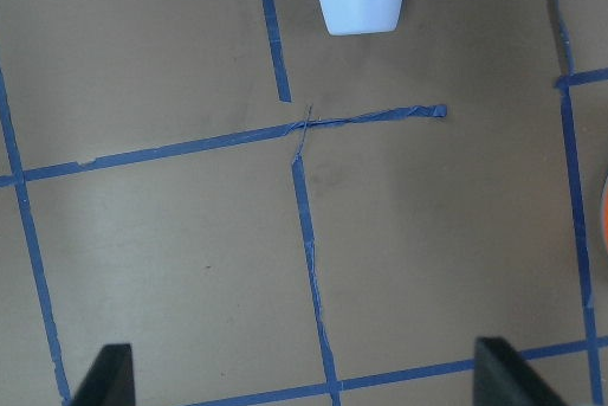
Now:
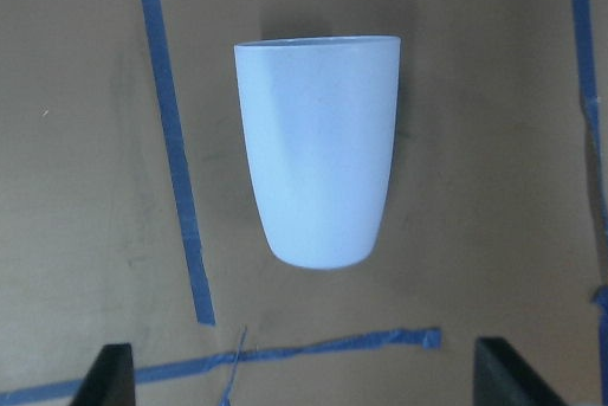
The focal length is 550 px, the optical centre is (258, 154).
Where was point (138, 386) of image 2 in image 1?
[241, 144]
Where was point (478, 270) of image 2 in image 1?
[471, 63]
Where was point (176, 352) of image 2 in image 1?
[265, 121]
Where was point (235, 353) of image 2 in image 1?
[305, 121]
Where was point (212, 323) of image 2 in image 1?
[289, 101]
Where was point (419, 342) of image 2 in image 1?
[431, 114]
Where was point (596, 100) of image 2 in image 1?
out of view
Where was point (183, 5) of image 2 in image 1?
out of view
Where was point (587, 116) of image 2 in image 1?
out of view
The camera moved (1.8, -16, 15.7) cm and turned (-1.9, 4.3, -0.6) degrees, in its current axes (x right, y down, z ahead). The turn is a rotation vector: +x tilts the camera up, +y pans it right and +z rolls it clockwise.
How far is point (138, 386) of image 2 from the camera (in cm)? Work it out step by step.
Same point in image 1: (241, 144)
Lens distortion: small
With the camera's turn undone = (241, 144) rotated by (1.9, -4.3, 0.6) degrees = (200, 125)
Shift in y = 125 - 386 = -261 px
Pixels from centre = 125 - 154 = -29 px
Depth = (focal length * move down - pixels from centre * move ahead) / shift = (550 * (-16) - (-29) * 15.7) / (-261) = (-8800 - (-455.3)) / (-261) = -8344.7 / (-261) = 32.0 cm
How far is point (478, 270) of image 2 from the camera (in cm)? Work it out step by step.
Same point in image 1: (471, 63)
Lens distortion: small
With the camera's turn undone = (471, 63) rotated by (1.9, -4.3, 0.6) degrees = (427, 49)
Shift in y = 49 - 270 = -221 px
Pixels from centre = 49 - 154 = -105 px
Depth = (focal length * move down - pixels from centre * move ahead) / shift = (550 * (-16) - (-105) * 15.7) / (-221) = (-8800 - (-1648.5)) / (-221) = -7151.5 / (-221) = 32.4 cm
